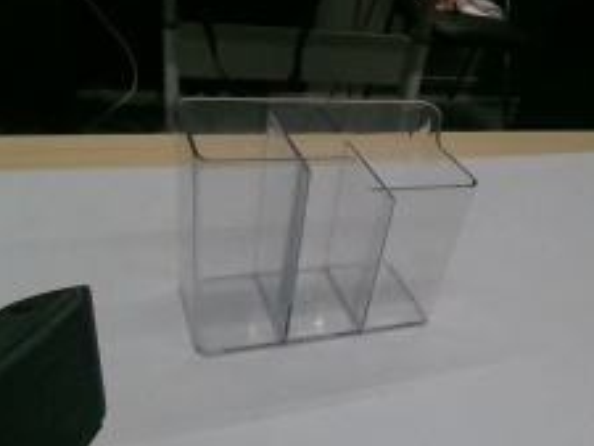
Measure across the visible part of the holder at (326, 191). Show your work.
Physical size ≈ 11.6 cm
Edge pixels: (325, 102), (329, 336)
Size in pixels = √((329 − 325)² + (336 − 102)²) = 234 px
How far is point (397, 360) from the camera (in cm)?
28.8
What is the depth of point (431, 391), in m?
0.275
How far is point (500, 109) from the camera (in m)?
2.429
